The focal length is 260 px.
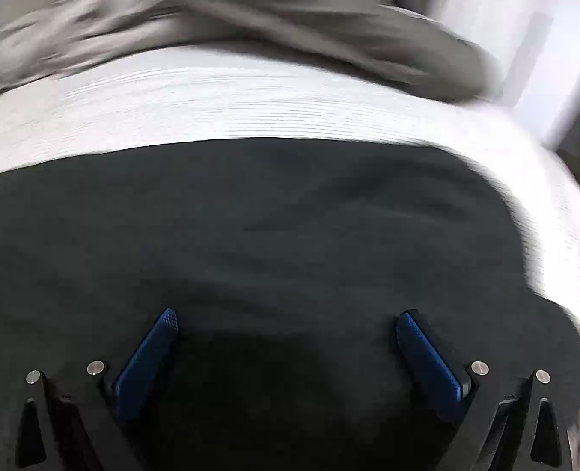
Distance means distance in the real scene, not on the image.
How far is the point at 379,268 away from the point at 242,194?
86 millimetres

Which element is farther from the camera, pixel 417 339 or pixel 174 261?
pixel 174 261

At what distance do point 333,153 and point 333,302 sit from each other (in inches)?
4.14

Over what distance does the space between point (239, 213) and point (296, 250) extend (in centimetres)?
3.9

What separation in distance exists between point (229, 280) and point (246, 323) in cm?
2.2

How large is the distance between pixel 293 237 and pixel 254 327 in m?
0.050

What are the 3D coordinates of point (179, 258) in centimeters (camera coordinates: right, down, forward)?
(-5.6, 1.2, 12.5)

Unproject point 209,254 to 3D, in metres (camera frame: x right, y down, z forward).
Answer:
(-0.040, 0.010, 0.127)

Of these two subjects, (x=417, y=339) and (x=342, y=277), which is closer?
(x=417, y=339)

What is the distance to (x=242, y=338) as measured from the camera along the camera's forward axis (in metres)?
0.106

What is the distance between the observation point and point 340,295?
0.390 feet

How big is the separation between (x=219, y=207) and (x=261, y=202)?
24mm

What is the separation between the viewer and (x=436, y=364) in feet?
0.235

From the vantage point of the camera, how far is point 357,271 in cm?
12.5

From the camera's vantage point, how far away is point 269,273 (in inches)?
4.85

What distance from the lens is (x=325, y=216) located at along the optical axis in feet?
0.474

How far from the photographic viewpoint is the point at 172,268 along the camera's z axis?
122 mm

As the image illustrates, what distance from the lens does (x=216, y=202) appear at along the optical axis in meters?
0.147

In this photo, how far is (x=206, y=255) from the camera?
5.00 inches

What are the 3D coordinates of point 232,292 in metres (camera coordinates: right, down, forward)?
(-0.027, 0.026, 0.117)
